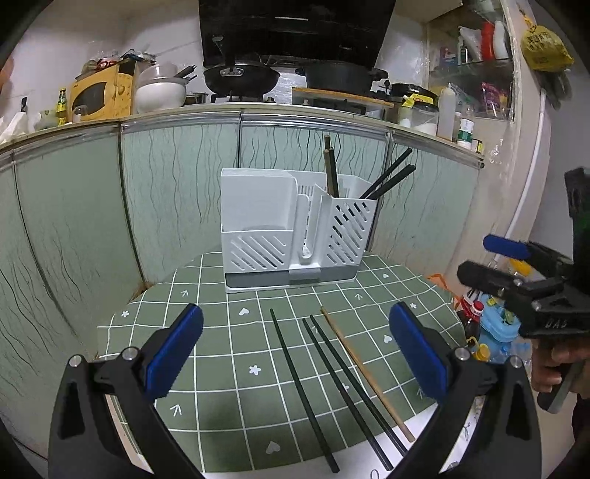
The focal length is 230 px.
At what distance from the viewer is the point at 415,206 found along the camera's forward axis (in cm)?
69.7

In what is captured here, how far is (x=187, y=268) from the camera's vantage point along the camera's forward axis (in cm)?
39.6

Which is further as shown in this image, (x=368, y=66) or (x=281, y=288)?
(x=368, y=66)

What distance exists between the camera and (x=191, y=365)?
22.7cm

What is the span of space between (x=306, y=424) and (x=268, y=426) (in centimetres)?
4.0

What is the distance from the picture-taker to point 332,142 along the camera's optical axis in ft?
2.014

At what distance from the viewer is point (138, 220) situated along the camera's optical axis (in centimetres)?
70.2

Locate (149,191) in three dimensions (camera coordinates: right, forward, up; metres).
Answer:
(-0.500, 0.653, 0.182)

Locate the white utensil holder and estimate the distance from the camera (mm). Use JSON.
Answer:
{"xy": [295, 236], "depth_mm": 344}

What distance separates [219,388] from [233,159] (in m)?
0.597

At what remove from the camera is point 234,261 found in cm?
32.9

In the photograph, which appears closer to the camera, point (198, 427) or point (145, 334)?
point (198, 427)

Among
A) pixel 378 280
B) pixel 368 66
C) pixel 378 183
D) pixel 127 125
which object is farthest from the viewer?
pixel 368 66

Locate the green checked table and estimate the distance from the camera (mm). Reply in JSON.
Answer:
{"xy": [221, 369], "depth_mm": 233}

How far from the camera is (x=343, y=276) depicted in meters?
0.404

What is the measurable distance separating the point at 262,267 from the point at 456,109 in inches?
38.75

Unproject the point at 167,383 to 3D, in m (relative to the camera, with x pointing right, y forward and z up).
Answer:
(-0.050, 0.066, -0.054)

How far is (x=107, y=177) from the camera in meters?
0.541

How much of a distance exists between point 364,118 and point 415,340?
0.667 meters
